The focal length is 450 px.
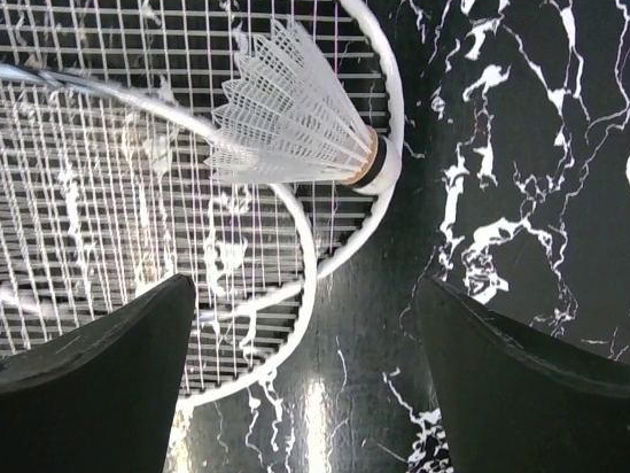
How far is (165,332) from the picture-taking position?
0.120 m

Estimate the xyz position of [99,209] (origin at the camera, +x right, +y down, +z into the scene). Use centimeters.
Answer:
(-10.7, -1.3, 22.1)

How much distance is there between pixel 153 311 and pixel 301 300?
5.08 inches

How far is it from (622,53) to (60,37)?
0.252 metres

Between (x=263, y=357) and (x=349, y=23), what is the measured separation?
177mm

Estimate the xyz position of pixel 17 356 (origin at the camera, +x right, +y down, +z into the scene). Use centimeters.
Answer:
(-5.7, 2.3, 8.4)

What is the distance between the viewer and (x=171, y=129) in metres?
0.208

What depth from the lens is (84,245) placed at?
22.7 centimetres

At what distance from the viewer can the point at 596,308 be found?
10.06 inches

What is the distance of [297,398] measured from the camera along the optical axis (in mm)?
271

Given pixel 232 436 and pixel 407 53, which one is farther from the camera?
pixel 232 436

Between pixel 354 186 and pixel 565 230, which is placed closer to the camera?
pixel 354 186

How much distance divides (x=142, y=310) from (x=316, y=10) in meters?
0.146

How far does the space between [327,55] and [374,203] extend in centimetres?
7.2

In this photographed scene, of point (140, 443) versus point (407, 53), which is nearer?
point (140, 443)

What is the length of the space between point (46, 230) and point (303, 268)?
5.17 inches

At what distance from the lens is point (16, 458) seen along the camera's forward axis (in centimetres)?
6.1

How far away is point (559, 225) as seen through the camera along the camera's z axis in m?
0.235

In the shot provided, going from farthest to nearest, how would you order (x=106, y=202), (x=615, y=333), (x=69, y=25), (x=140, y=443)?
(x=615, y=333) → (x=106, y=202) → (x=69, y=25) → (x=140, y=443)

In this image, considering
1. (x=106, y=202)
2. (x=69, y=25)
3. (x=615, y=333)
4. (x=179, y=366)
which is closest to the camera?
(x=179, y=366)

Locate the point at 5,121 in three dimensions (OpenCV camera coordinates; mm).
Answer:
(-143, -53, 202)

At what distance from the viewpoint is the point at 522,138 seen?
21.7 cm

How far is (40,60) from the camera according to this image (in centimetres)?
19.3
